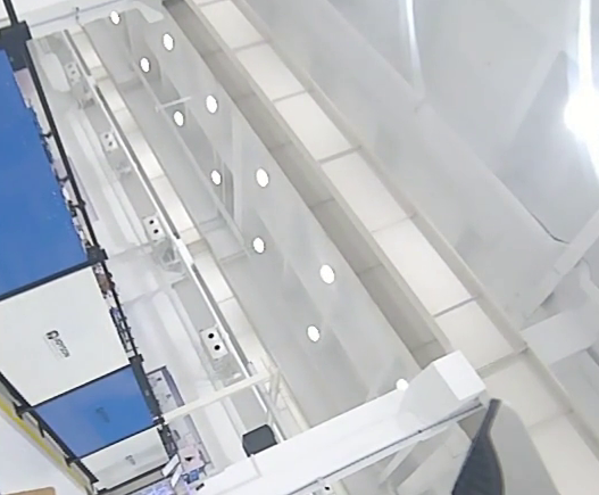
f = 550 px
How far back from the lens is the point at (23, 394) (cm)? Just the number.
378.1

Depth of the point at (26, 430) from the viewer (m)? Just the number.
3.874

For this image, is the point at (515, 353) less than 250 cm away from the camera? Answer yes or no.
No.

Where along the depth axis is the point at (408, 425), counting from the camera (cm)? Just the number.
549.3

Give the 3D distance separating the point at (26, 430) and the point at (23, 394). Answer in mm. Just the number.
348

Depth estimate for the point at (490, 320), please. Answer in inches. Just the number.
219.5

